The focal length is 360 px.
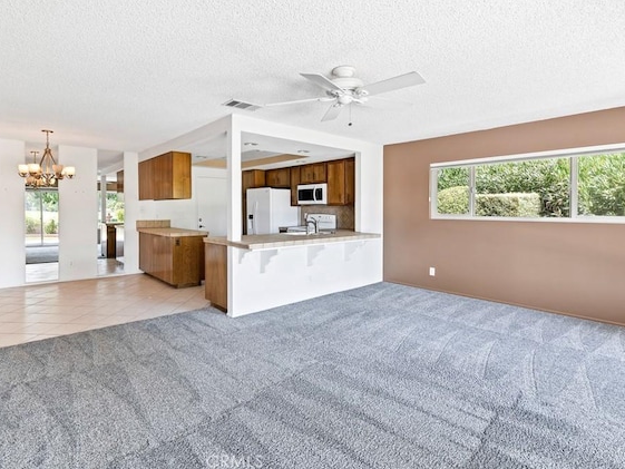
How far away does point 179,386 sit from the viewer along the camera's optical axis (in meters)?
2.49

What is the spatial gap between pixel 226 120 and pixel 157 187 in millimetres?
2494

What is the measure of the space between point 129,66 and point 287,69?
1236 mm

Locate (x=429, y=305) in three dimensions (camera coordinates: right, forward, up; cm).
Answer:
(152, 472, -93)

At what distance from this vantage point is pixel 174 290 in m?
5.52

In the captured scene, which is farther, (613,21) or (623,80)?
(623,80)

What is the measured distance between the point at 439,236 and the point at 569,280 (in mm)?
1672

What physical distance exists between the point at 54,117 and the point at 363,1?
13.2 feet

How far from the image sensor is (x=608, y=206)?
4175mm

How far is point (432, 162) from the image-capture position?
216 inches

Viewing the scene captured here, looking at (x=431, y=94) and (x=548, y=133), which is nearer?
(x=431, y=94)

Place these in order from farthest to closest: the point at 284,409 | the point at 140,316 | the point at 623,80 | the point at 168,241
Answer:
the point at 168,241 > the point at 140,316 > the point at 623,80 > the point at 284,409

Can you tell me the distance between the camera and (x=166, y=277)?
5770mm

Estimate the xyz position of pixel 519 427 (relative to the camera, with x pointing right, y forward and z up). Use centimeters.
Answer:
(121, 215, -113)

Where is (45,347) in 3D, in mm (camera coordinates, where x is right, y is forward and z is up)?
(-2445, 3130, -1027)

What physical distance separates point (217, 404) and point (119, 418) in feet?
1.90

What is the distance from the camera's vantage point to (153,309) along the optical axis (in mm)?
4452

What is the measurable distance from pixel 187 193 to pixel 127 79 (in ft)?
9.37

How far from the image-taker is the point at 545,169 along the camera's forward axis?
4566 mm

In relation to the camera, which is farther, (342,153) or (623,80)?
(342,153)

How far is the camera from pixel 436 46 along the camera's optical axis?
2.50 meters

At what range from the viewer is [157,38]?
7.51 ft

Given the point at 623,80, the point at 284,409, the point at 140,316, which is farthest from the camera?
the point at 140,316
